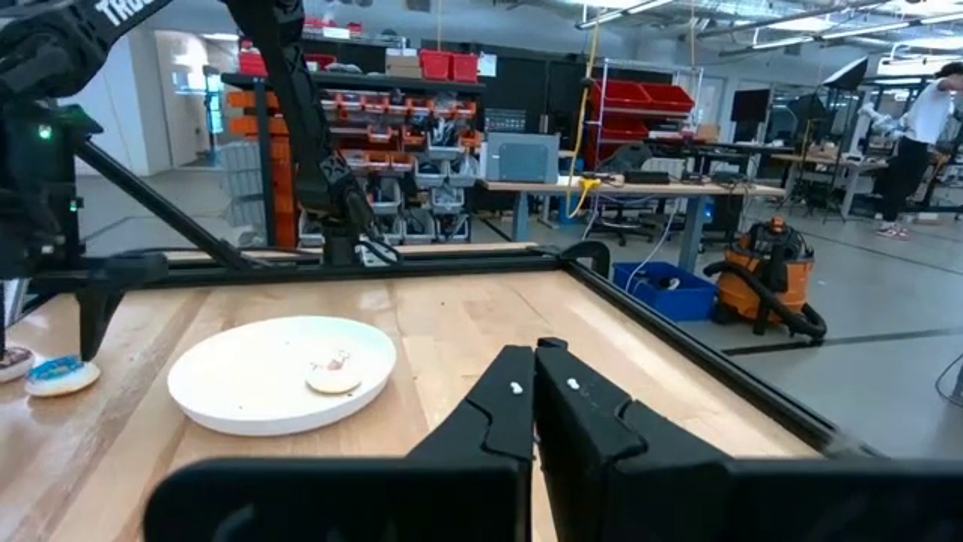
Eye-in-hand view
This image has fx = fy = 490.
From the wrist camera's point of view, how high or low is the white plate at 238,389 relative to the gripper's aim?
Options: 192mm down | 192mm up
192mm down
How far left or right of the fingertips is the white plate at 238,389?
Options: 230mm to the left | 230mm to the right
230mm to the left
What is the projected distance from the fingertips to the white plate at 238,389 along the approach direction?
Options: 189mm | 269mm | 382mm | 544mm
269mm
